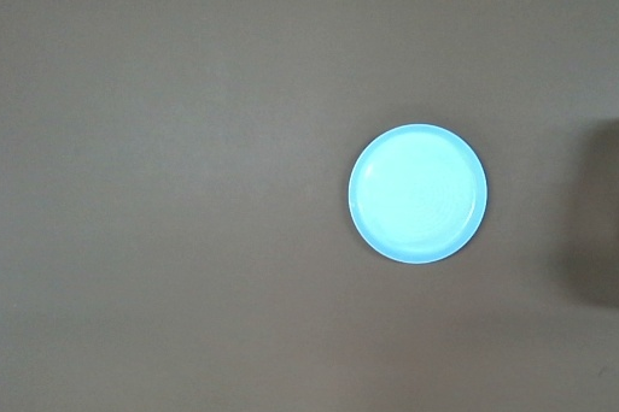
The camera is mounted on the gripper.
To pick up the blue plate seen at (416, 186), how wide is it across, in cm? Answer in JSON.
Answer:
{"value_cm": 18.5}
